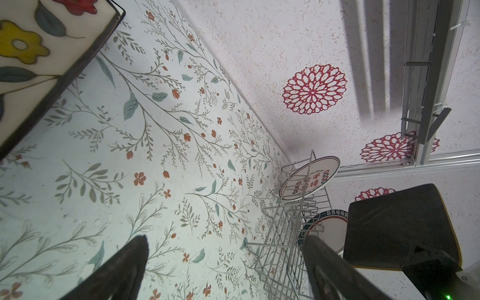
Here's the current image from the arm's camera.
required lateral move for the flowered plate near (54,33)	left
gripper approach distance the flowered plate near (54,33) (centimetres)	13
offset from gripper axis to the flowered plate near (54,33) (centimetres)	16 to the left, 11 up
